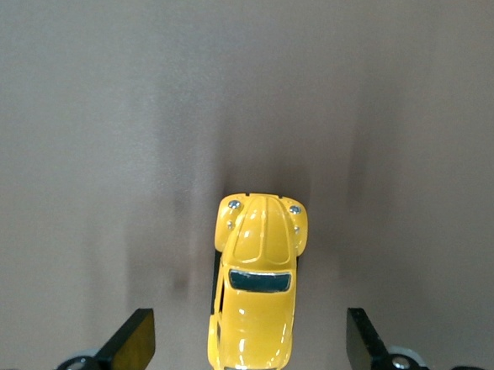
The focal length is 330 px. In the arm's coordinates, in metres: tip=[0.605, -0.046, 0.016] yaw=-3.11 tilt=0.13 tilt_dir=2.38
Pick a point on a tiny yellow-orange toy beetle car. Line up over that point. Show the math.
Tiny yellow-orange toy beetle car: pixel (256, 292)
Going straight down, the gripper lands at: (251, 314)
Error right in the image ≈ 0.003 m
Error up in the image ≈ 0.018 m
Image right, in the arm's axes = (cos(yaw), sin(yaw)) = (cos(-3.11), sin(-3.11)) = (-1.000, -0.032)
Image up, in the arm's axes = (-sin(yaw), cos(yaw)) = (0.032, -1.000)
Move = error right × image right + error up × image up = 0.003 × (-1.000, -0.032) + 0.018 × (0.032, -1.000) = (-0.002, -0.018) m
Goal = tip + move = (0.605, -0.046) + (-0.002, -0.018) = (0.603, -0.064) m
Distance to move = √((-0.002)² + (-0.018)²) = 0.018 m
Lined up before moving (within 0.02 m)? 0.018 < 0.02, so yes
